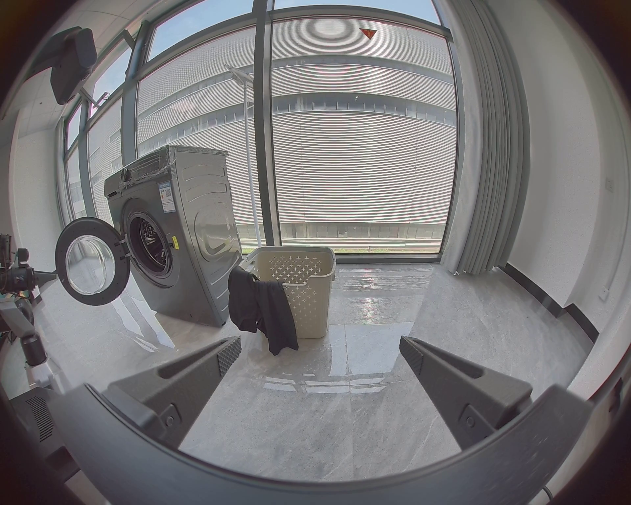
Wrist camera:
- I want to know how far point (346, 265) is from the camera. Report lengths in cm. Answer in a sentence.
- Point (346, 265) sits 133.9 cm from the camera.
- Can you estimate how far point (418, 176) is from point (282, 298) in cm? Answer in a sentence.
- Measured point to point, point (282, 298) and point (418, 176) are 128.8 cm apart.
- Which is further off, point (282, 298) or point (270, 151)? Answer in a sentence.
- Seen from the camera, of point (282, 298) and point (270, 151) the further one is point (270, 151).
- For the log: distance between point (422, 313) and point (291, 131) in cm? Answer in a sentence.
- The segment joining point (422, 313) and point (291, 131) has a length of 142.7 cm.
